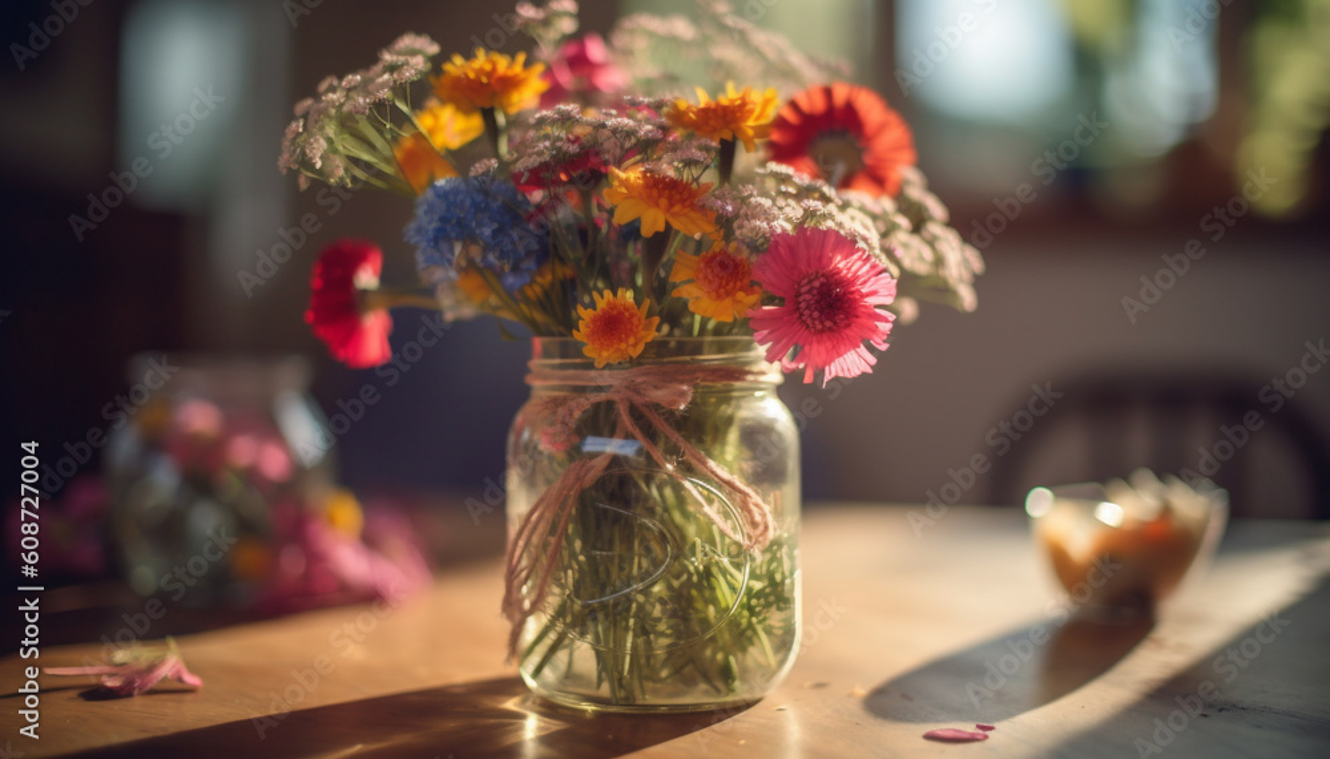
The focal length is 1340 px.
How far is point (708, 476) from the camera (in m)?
0.48
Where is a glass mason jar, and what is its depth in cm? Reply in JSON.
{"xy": [653, 527], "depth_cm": 47.4}
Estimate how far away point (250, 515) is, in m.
0.71
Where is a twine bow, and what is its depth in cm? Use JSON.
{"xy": [588, 471], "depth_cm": 47.4}
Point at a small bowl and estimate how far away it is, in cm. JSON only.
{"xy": [1127, 539], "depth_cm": 63.5}
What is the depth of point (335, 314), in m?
0.53
